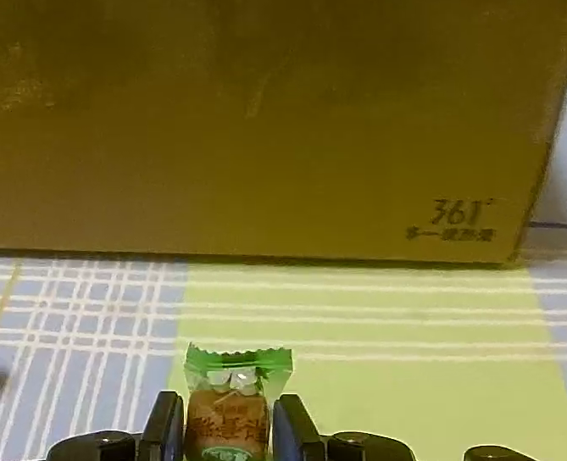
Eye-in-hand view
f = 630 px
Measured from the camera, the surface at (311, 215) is 9.6 inches away.
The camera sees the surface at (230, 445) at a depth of 5.1 inches.
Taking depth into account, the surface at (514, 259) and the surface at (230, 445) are 6.9 inches apart.
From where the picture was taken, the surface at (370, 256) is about 10.2 inches away.
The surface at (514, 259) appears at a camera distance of 10.3 inches.
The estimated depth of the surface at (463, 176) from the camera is 9.0 inches.
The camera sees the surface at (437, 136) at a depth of 8.5 inches.
